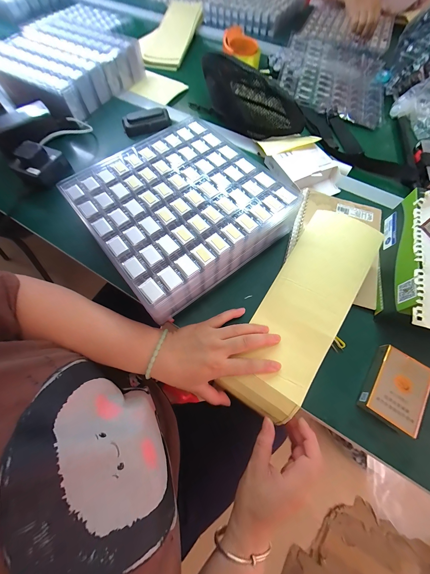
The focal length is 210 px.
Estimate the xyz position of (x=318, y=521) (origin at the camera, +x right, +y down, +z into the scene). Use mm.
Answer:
(359, 815, 740)

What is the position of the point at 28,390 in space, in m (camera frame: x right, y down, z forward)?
(-0.168, 0.093, 0.192)

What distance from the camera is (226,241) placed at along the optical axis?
0.951 ft

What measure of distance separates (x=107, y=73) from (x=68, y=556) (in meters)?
0.791

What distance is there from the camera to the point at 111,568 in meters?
0.165

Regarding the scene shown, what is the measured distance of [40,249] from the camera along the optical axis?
0.861m

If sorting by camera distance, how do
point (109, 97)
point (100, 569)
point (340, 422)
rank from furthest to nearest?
point (109, 97), point (340, 422), point (100, 569)

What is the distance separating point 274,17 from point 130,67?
49.1 cm

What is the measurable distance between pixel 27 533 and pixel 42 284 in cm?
24.5

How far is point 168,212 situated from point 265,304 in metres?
0.198

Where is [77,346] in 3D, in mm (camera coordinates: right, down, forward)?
(-168, 73, 260)

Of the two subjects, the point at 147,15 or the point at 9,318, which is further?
the point at 147,15

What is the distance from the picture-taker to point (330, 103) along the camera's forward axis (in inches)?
20.04

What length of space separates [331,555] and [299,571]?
122 millimetres

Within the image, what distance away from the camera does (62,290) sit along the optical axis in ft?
0.962

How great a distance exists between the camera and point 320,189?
1.406 feet

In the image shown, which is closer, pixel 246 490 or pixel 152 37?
pixel 246 490

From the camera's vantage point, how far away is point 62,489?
0.168 m

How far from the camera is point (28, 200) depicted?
423 mm

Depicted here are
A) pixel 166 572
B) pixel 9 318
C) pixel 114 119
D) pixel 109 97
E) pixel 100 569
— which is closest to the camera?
pixel 100 569

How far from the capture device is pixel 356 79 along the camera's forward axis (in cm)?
55.4

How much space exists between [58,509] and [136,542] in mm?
76

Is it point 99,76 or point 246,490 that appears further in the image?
point 99,76
